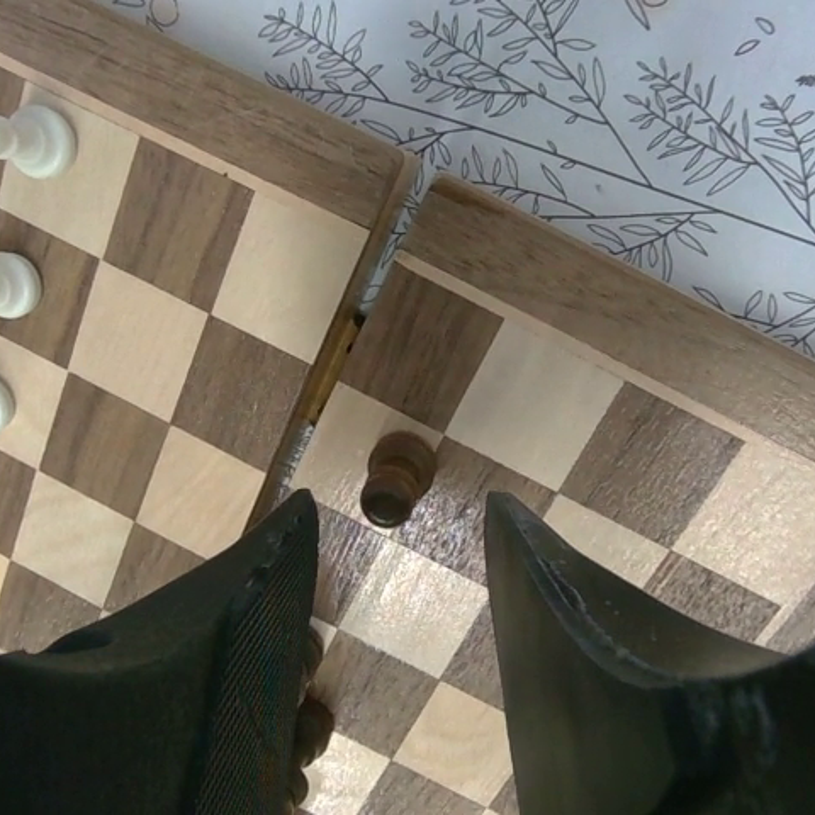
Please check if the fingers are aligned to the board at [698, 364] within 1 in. Nope
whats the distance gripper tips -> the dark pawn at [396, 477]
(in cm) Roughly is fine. 1 cm
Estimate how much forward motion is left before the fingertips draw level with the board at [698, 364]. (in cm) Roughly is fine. 3 cm
